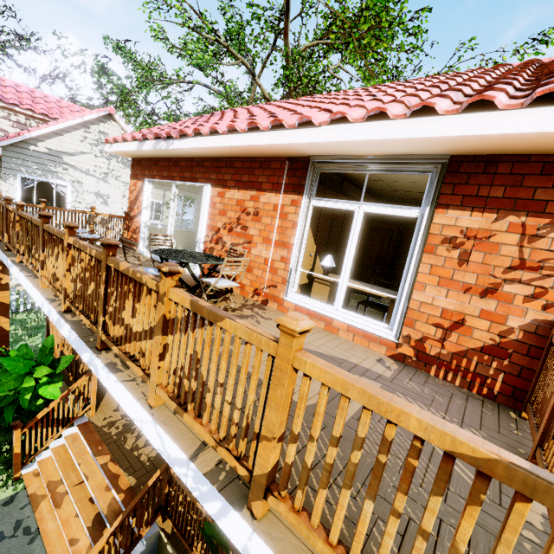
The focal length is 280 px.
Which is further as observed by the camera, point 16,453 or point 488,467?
point 16,453

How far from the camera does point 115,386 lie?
238cm

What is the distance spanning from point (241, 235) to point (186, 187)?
5526 millimetres

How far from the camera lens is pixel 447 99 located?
3084mm

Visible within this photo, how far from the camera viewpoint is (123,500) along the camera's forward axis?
4.29 meters

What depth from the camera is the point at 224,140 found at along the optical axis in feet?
16.1

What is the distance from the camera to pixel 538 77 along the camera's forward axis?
3.62 metres

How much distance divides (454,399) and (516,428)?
1.74ft

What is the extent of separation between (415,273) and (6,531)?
23.6 ft

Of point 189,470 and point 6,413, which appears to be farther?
point 6,413

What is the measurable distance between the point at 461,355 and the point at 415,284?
987mm

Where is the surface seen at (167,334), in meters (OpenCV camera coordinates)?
(-0.80, 0.42, 2.03)

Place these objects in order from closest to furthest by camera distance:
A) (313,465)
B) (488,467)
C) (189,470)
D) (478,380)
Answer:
(488,467) < (189,470) < (313,465) < (478,380)

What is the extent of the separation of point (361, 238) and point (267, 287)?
391 cm

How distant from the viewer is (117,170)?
1530 centimetres

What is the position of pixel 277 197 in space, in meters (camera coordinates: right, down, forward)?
(0.01, -1.43, 5.00)

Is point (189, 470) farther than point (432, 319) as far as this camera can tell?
No

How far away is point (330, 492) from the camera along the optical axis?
1.67 meters

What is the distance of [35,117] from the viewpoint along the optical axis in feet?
41.5

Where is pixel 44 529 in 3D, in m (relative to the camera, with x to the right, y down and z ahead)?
(-3.58, 3.88, 4.26)

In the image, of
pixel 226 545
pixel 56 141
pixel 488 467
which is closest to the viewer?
pixel 488 467

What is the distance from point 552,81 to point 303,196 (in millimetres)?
2999

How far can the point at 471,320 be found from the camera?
328 centimetres
